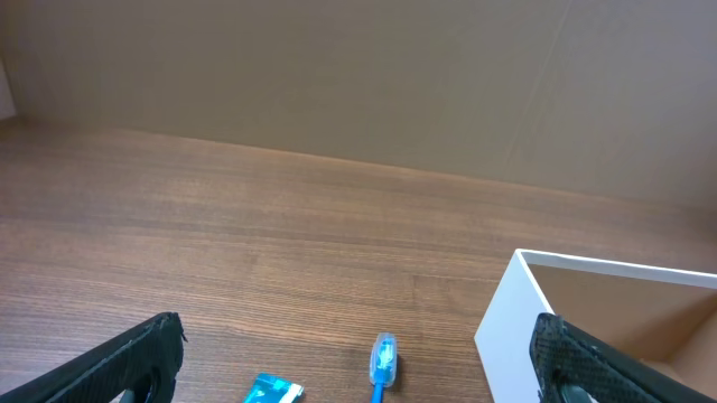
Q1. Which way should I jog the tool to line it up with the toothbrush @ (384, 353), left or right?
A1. Right.

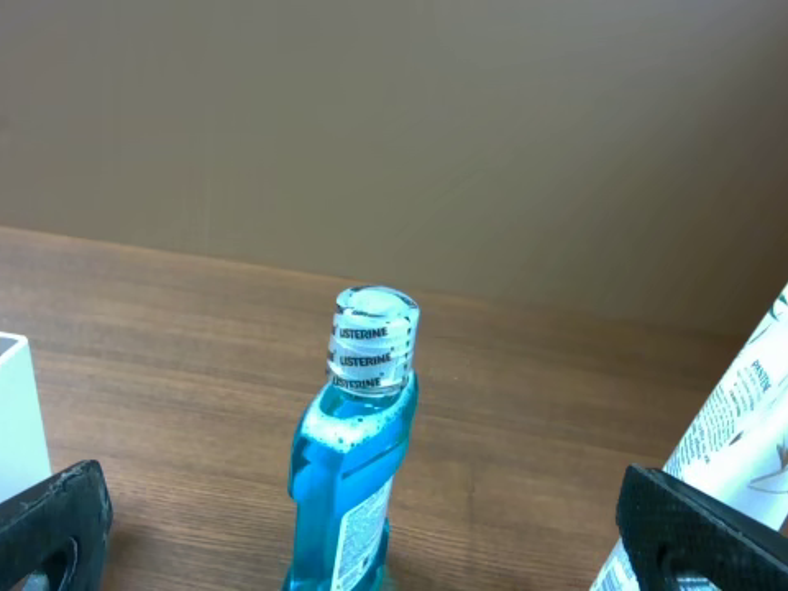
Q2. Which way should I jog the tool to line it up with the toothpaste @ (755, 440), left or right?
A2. Right.

